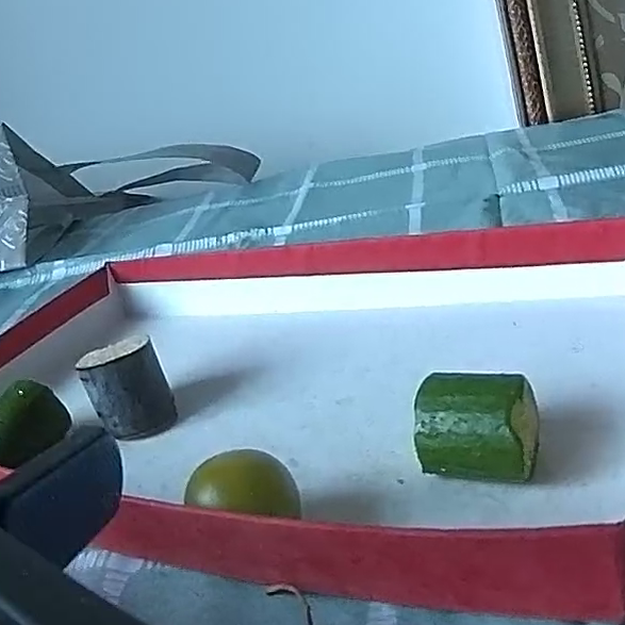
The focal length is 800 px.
If this photo were mirrored horizontally, which would appear on the right, the green chunk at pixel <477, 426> or the dark cylinder at pixel <122, 378>?
the dark cylinder
After rotating the image 180 degrees, is the green chunk on the right or left of the dark cylinder at pixel <122, 378>?
left
